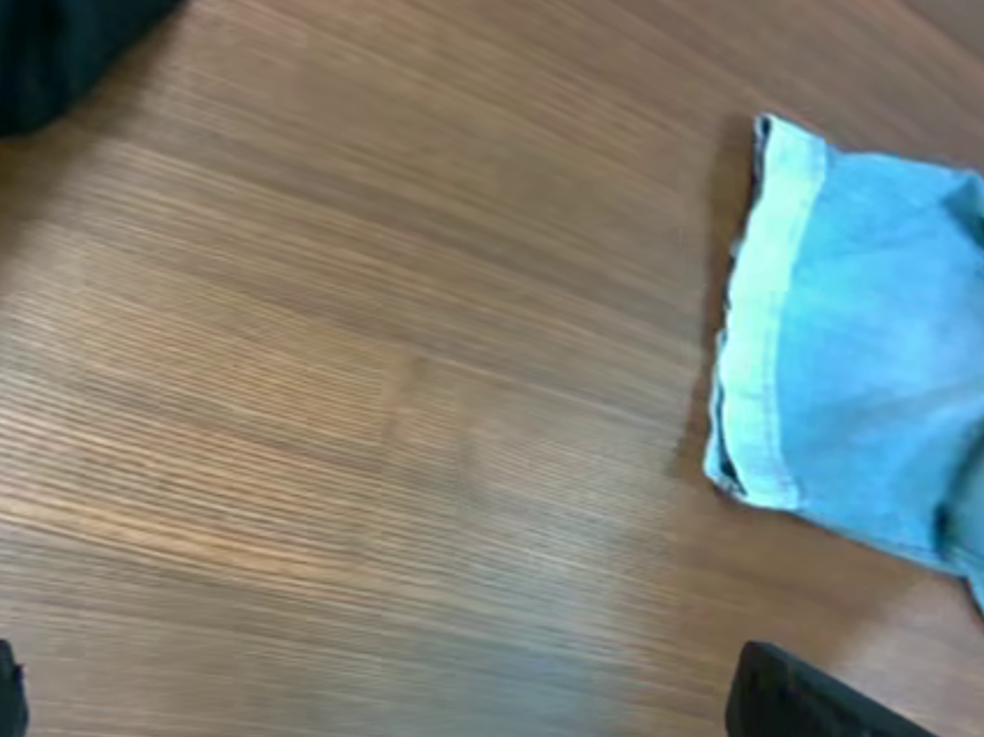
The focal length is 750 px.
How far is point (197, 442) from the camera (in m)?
0.267
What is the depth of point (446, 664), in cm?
30.2
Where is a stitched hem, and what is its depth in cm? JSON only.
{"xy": [747, 472], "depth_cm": 35.1}
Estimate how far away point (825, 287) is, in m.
0.377
